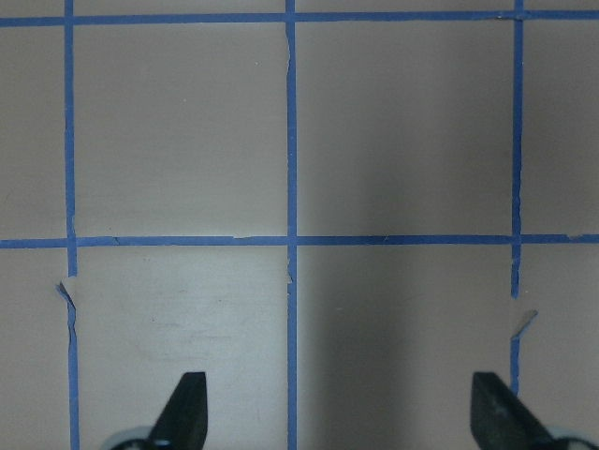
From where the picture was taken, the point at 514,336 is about 18.5 in away.
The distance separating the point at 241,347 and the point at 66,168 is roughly 10.6 in.
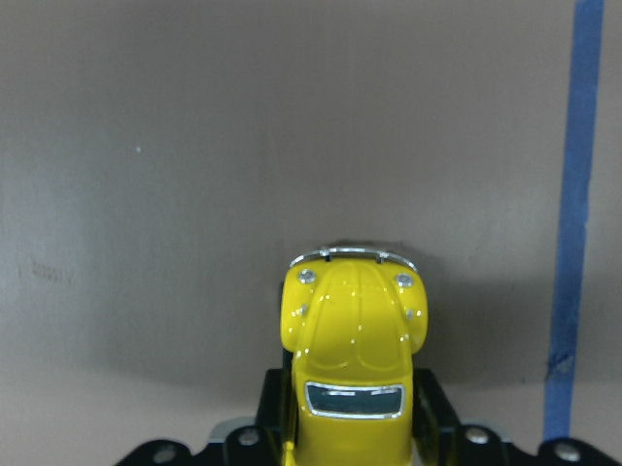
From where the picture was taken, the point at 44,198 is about 6.5 in away.
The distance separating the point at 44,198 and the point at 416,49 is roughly 5.7 in.
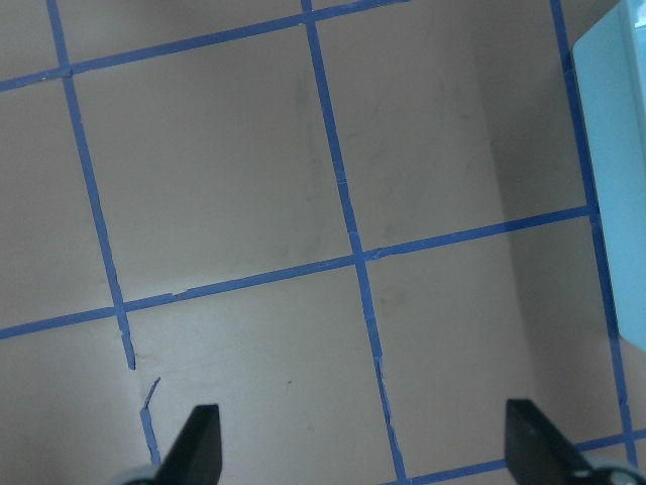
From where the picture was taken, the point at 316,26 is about 17.8 in away.
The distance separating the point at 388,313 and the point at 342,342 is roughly 2.1 in.
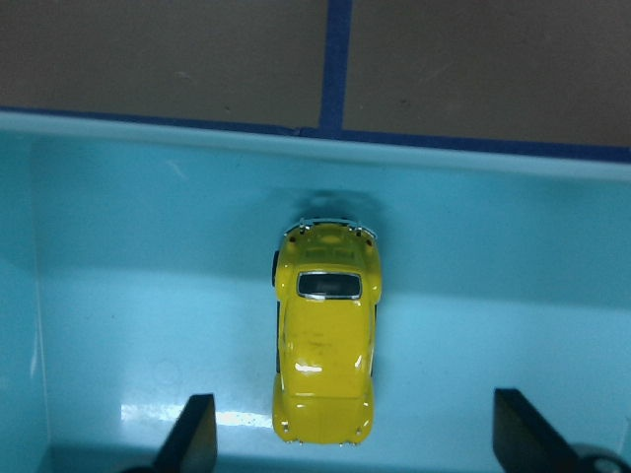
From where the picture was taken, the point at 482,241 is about 8.2 in away.
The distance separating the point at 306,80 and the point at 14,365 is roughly 7.3 in.
